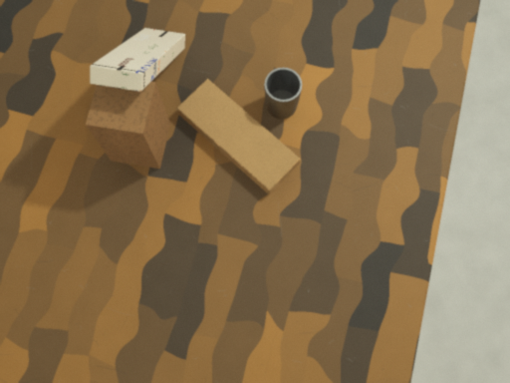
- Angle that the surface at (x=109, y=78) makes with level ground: 43 degrees
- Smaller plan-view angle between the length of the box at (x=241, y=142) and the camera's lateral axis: 43 degrees
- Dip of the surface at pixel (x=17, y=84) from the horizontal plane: 0 degrees
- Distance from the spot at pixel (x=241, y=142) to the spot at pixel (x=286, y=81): 71 mm
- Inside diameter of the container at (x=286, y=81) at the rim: 30 mm
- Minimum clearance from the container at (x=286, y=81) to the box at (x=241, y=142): 17 mm
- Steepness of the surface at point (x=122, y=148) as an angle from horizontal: 90 degrees
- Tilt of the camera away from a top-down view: 17 degrees
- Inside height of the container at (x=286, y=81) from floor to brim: 38 mm
